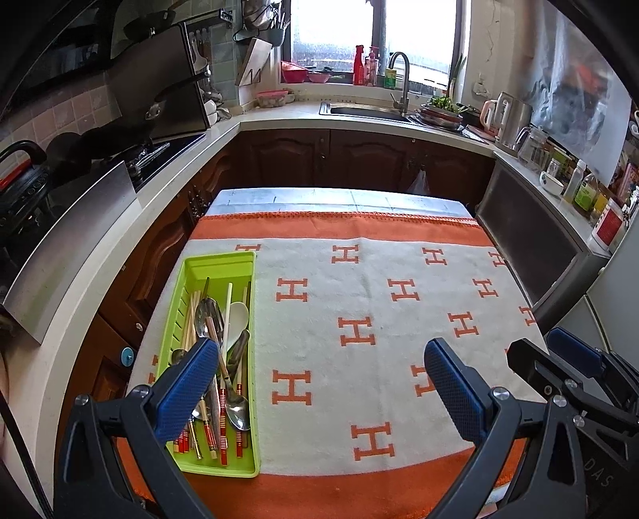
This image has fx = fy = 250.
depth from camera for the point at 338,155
Roughly 34.5 inches.
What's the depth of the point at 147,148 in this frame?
Roughly 21.4 inches.
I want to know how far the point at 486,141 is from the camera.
Roughly 33.8 inches.
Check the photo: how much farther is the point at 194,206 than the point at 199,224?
Roughly 3.9 inches.
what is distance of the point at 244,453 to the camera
Roughly 7.9 inches.
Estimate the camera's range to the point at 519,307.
Roughly 13.4 inches.
